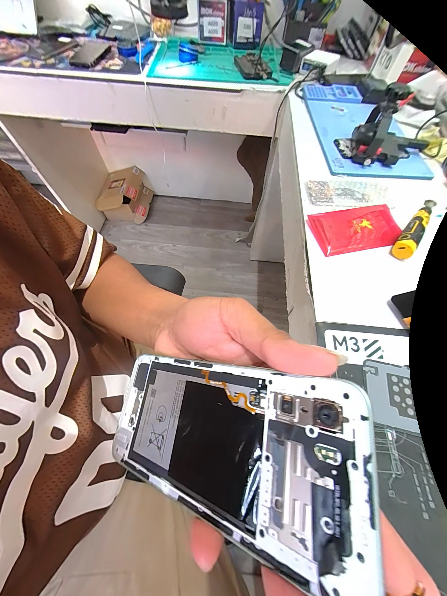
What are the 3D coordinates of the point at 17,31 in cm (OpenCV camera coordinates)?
(-63.2, -81.8, 65.6)

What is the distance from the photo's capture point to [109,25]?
716mm

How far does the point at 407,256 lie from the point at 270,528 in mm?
399

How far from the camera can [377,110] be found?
0.444 meters

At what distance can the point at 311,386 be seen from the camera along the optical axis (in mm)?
102

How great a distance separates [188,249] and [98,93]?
79.3 cm

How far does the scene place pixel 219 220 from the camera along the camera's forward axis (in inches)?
56.97

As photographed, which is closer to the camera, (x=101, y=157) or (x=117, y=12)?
(x=117, y=12)

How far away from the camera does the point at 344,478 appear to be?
3.29 inches

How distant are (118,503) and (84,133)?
1.445 meters

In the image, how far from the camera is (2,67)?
0.593 meters

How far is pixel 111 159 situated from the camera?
4.160 ft

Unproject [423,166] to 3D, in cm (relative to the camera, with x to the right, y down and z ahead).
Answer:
(42.7, -28.0, 45.6)

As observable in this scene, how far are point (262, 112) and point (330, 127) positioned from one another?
25.1 cm

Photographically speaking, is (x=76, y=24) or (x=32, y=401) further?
(x=76, y=24)

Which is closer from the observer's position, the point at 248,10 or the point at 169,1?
the point at 169,1

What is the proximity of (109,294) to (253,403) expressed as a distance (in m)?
0.221

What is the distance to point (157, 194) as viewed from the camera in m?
1.490

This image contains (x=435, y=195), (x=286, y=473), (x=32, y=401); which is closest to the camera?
(x=286, y=473)

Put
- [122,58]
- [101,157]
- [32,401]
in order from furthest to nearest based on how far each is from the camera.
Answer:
[101,157], [122,58], [32,401]

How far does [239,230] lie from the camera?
1.414 m

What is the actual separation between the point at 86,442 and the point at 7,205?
0.704 feet

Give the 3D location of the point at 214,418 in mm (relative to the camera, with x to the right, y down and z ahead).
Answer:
(-5, 70, 123)
